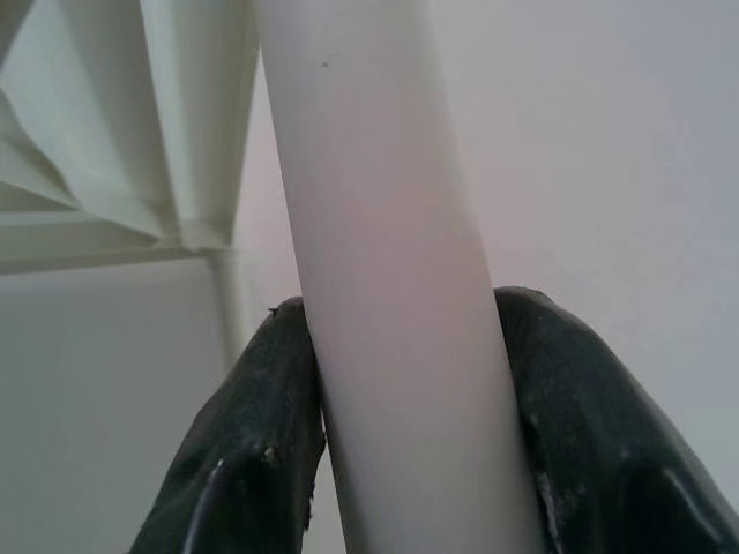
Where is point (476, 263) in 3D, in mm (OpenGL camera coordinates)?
(17, 1, -75)

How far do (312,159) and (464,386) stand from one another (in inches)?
1.69

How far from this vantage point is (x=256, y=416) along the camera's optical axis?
0.061m

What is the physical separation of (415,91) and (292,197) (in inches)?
1.06

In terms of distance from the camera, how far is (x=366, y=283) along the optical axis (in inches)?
2.83

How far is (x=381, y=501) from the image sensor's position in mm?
70

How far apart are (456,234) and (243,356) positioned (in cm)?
3.8

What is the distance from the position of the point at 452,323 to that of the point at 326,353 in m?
0.020

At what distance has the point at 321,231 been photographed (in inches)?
2.96

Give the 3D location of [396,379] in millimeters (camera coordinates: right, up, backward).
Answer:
(4, -16, -70)

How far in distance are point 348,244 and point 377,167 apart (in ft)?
0.042

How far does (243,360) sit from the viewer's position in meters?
0.070

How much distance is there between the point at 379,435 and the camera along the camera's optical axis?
0.070m

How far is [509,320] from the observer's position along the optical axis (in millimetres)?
77

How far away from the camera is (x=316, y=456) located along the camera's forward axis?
7.1cm

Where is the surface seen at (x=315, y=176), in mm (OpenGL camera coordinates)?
(-9, 16, -76)

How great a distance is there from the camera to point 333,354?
7.4cm
